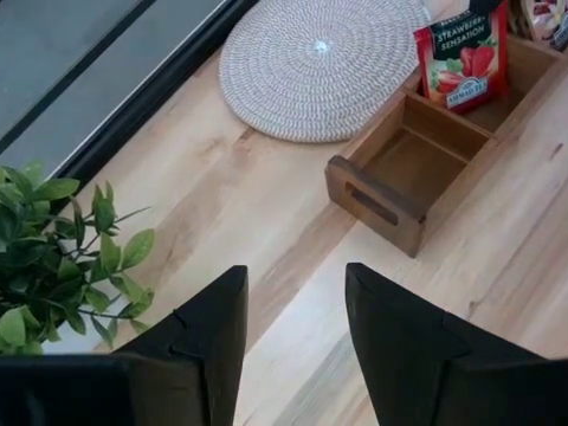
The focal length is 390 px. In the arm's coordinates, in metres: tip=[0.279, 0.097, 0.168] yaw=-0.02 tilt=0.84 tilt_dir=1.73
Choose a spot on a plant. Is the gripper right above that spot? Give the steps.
Plant: pixel (15, 270)
Where the gripper would land: (328, 358)
Offset right in the image ~ -0.169 m
Offset up in the image ~ 0.040 m
Image right, in the arm's axes = (cos(yaw), sin(yaw)) = (cos(-0.02), sin(-0.02)) = (1.000, -0.020)
Image up, in the arm's axes = (-sin(yaw), cos(yaw)) = (0.020, 1.000)
Move = offset right * image right + offset up * image up = -0.169 * (1.000, -0.020) + 0.040 * (0.020, 1.000) = (-0.168, 0.043) m
New position = tip + move = (0.279, 0.097) + (-0.168, 0.043) = (0.111, 0.140) m
Distance to move = sqrt((-0.168)**2 + 0.043**2) = 0.173 m
Lined up (within 0.02 m)? 0.173 >= 0.02, so no
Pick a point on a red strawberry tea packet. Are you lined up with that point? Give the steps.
Red strawberry tea packet: pixel (463, 42)
Where the gripper would land: (328, 358)
Offset right in the image ~ 0.110 m
Offset up in the image ~ 0.190 m
Image right, in the arm's axes = (cos(yaw), sin(yaw)) = (cos(-0.02), sin(-0.02)) = (1.000, -0.020)
Image up, in the arm's axes = (-sin(yaw), cos(yaw)) = (0.020, 1.000)
Move = offset right * image right + offset up * image up = 0.110 * (1.000, -0.020) + 0.190 * (0.020, 1.000) = (0.114, 0.188) m
New position = tip + move = (0.279, 0.097) + (0.114, 0.188) = (0.393, 0.285) m
Distance to move = sqrt(0.114**2 + 0.188**2) = 0.220 m
Lined up (within 0.02 m)? 0.220 >= 0.02, so no
